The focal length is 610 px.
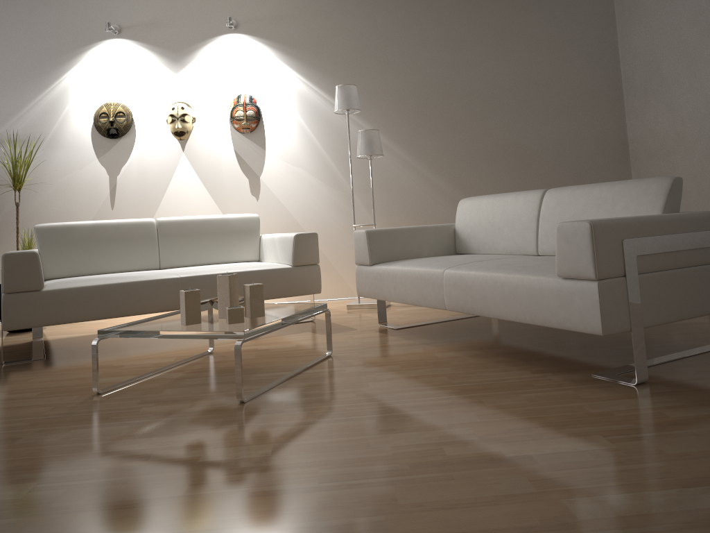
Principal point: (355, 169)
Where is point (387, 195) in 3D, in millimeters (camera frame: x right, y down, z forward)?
(278, 220, 5117)

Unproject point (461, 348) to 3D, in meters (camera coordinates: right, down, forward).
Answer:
(0.50, 0.85, 2.88)

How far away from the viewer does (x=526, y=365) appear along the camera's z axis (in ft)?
8.13

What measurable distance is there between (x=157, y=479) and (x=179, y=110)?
377 centimetres

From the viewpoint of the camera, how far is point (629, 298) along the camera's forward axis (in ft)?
6.95

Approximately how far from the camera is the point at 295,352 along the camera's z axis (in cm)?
302

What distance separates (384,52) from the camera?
5.23 metres

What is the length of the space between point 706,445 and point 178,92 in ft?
14.7

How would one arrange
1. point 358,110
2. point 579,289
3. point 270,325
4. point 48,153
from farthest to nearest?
point 48,153 > point 358,110 > point 270,325 > point 579,289

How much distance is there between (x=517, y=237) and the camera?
326 cm

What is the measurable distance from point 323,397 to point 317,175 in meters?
3.01

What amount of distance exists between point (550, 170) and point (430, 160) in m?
1.04

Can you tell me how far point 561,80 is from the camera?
529 centimetres

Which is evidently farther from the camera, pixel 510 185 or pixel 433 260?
pixel 510 185

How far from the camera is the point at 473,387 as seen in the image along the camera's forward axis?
7.23ft

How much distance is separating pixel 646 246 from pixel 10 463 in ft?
7.08

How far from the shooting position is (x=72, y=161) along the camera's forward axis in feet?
16.4

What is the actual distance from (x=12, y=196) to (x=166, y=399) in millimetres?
3440

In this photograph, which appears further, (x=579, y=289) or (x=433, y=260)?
(x=433, y=260)

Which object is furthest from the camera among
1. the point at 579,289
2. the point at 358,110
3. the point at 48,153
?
the point at 48,153

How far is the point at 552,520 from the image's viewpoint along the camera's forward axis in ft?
4.00

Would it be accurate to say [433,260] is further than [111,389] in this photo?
Yes

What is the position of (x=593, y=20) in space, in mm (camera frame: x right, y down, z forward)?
(2100, -1311, 5353)
